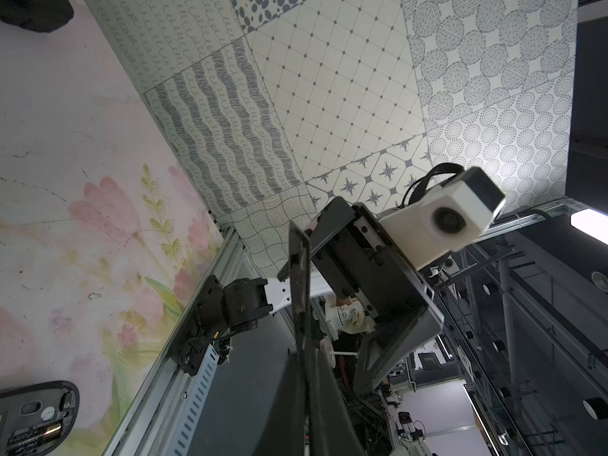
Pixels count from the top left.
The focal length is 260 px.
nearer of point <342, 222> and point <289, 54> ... point <342, 222>
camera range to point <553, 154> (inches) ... 26.0
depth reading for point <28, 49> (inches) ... 14.5
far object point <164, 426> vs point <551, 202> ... point <551, 202>
